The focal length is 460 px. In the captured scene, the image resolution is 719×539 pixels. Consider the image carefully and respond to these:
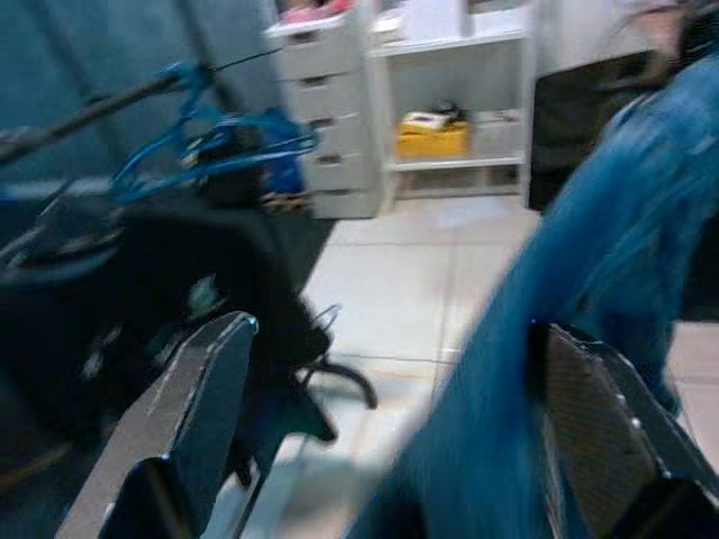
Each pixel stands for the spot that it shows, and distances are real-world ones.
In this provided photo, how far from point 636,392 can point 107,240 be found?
590 millimetres

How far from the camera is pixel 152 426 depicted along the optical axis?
7.0cm

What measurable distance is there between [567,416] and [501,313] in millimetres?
24

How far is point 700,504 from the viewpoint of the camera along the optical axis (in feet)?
0.206

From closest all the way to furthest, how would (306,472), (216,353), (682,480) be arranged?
1. (682,480)
2. (216,353)
3. (306,472)

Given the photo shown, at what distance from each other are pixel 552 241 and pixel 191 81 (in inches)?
24.84

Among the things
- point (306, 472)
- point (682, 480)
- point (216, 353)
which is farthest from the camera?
point (306, 472)

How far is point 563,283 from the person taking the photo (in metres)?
0.102

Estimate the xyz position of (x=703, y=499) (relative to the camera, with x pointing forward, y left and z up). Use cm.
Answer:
(6.3, -4.9, -3.3)

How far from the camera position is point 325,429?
33.38 inches

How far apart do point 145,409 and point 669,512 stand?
0.082m

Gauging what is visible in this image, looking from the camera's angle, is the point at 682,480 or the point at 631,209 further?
the point at 631,209

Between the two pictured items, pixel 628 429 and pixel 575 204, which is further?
pixel 575 204

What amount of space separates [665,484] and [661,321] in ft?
0.205

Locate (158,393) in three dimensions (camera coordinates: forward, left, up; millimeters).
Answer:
(76, 34, -21)

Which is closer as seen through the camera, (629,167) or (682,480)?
(682,480)

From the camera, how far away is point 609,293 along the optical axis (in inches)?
4.12

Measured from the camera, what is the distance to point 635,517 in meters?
0.068

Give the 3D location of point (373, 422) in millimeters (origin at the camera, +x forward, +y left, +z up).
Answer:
(1015, -32, -350)

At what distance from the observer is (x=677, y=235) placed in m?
0.108

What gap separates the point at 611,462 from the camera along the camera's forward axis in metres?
0.073

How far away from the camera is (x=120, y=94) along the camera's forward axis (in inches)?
20.88

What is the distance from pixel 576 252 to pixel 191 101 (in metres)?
0.637
